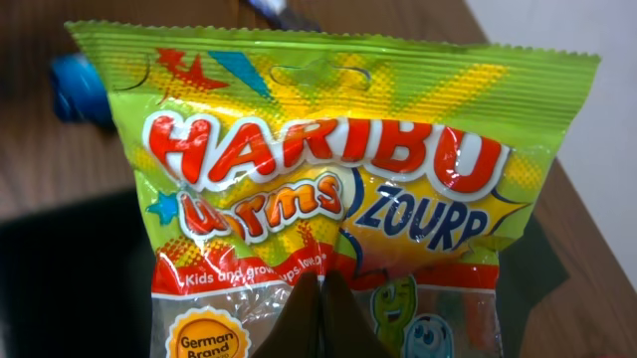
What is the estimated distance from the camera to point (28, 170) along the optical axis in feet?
0.70

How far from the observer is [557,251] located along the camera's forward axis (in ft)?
1.16

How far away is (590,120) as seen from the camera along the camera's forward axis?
39.0 cm

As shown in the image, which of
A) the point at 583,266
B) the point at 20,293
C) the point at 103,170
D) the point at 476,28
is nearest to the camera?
the point at 20,293

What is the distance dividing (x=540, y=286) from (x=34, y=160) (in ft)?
1.48

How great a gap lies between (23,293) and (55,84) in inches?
5.35

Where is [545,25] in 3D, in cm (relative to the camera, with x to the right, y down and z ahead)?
(29.4, -19.5, 40.8)

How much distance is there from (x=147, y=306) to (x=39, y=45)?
21.5 cm

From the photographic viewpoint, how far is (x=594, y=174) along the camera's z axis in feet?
1.30

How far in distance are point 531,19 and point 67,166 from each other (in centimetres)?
53.6

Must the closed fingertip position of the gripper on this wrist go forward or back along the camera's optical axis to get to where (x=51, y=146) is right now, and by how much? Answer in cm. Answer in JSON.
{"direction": "forward", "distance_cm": 12.8}

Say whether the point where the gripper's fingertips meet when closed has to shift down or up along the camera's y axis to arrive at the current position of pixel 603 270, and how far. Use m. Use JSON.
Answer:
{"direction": "down", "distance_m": 0.072}

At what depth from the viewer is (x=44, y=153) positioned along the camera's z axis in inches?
8.66

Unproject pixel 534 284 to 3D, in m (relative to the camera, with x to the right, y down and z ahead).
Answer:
(0.221, 0.108, 0.322)

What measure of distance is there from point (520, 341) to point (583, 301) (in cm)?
11.0

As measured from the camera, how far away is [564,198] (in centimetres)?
38.8

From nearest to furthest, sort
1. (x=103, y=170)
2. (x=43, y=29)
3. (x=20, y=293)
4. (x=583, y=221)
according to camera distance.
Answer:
(x=20, y=293)
(x=103, y=170)
(x=43, y=29)
(x=583, y=221)

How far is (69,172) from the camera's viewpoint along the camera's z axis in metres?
0.22

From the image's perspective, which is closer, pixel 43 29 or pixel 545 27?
pixel 43 29

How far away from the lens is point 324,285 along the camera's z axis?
83mm

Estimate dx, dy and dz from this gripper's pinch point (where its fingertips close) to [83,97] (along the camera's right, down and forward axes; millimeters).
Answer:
(-149, -86, 111)

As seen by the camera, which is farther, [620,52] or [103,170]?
[620,52]

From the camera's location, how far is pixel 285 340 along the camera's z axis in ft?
0.20

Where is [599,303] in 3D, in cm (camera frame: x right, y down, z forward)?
(30.7, 13.7, 34.6)

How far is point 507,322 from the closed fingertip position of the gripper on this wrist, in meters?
0.28

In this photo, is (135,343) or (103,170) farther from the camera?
(103,170)
